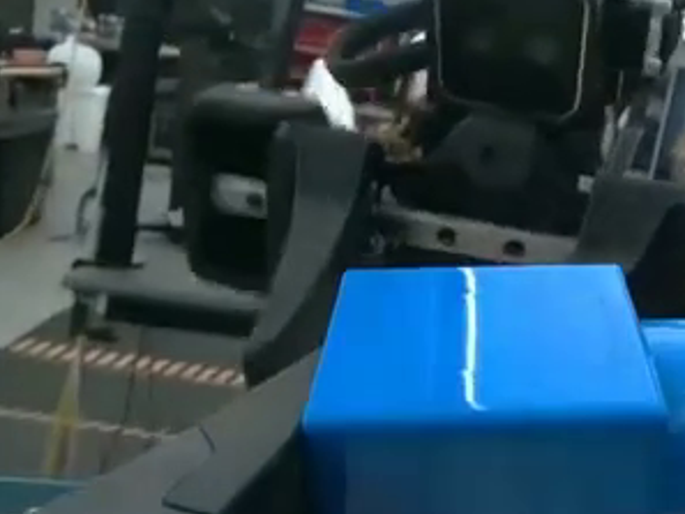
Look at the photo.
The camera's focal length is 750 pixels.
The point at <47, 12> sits 5.051 metres from the camera.
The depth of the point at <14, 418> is 2.667 metres.
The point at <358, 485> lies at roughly 0.080 metres from the camera.
